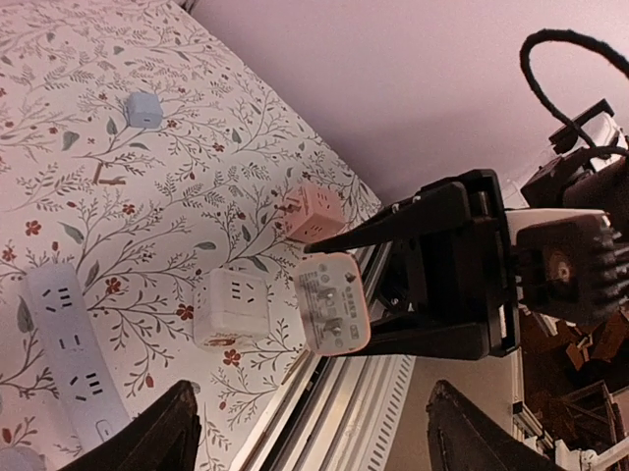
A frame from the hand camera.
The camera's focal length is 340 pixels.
If the white cube socket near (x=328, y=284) slid steadily rightward across the picture while the white adapter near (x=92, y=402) stayed put, would their side-to-side gap shrink at first?
Answer: No.
If the white cube socket and the white adapter swapped places, which way would the white adapter have to move across the image, right or left?
Answer: Right.
If someone viewed this photo upside down, would the white adapter look lower than the white cube socket to them?
Answer: No.
